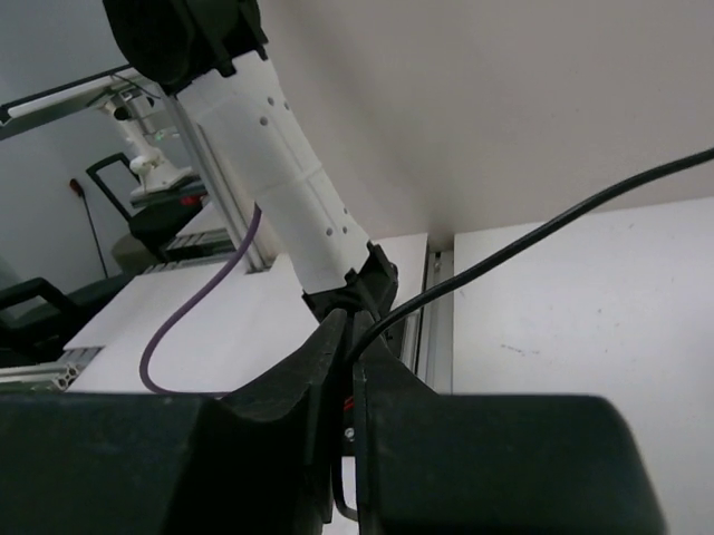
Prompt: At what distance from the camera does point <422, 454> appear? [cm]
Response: 3.1

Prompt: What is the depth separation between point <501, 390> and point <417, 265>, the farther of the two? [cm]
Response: 20.7

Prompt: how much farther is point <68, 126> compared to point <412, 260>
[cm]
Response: 173.3

